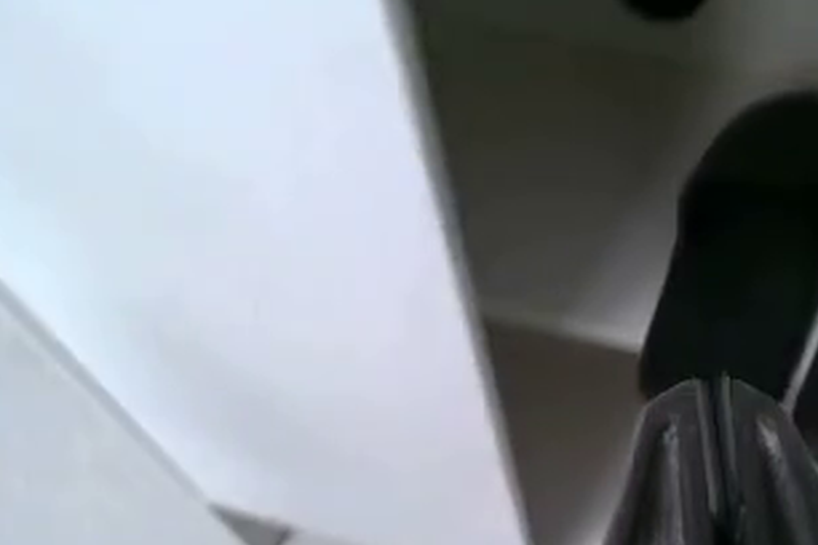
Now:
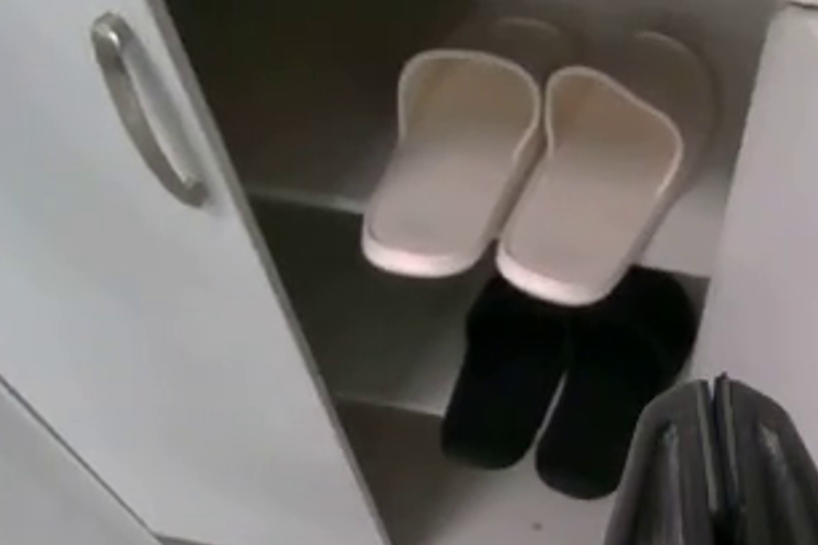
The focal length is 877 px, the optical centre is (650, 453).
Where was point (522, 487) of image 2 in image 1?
hidden
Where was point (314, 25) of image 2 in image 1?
out of view
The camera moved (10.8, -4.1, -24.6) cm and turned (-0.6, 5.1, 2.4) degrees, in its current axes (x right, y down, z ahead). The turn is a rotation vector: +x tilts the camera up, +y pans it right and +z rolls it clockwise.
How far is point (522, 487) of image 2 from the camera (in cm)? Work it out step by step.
Match in image 1: hidden, so can't triangulate
Depth ≈ 93.8 cm
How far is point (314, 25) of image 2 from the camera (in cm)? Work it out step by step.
Match in image 1: out of view, so can't triangulate
Depth ≈ 63.5 cm
